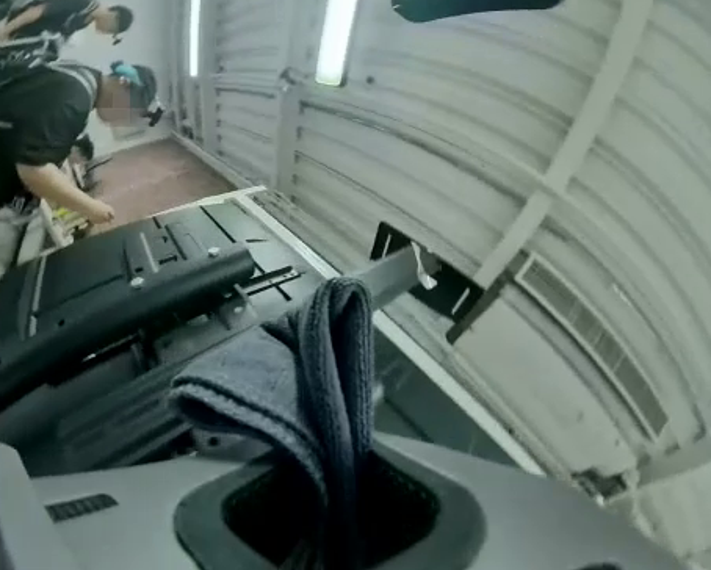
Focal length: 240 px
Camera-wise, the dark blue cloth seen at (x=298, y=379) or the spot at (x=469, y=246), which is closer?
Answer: the dark blue cloth seen at (x=298, y=379)
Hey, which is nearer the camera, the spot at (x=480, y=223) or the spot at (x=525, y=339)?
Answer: the spot at (x=525, y=339)
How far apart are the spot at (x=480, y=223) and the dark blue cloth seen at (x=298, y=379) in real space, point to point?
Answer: 5.1 feet
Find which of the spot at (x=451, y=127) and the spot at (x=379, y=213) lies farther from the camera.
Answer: the spot at (x=379, y=213)
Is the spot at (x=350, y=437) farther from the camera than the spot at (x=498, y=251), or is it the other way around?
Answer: the spot at (x=498, y=251)
